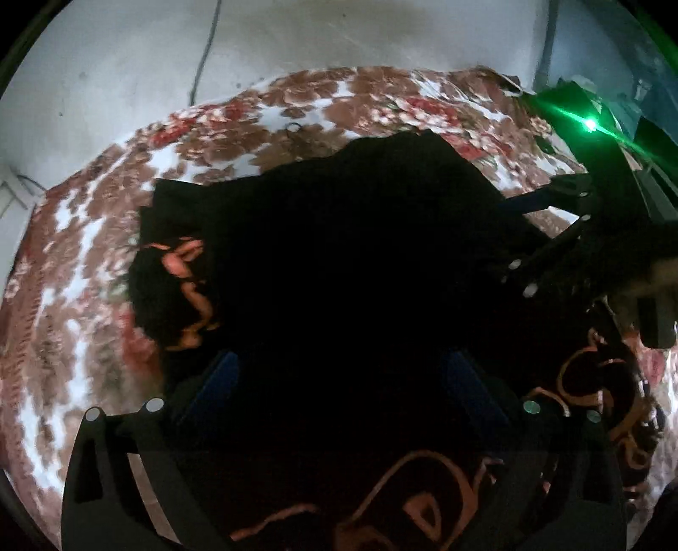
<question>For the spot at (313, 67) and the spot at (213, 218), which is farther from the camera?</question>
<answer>the spot at (313, 67)</answer>
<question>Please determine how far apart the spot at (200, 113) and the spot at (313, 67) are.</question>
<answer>338 mm</answer>
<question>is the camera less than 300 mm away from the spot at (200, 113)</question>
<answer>no</answer>
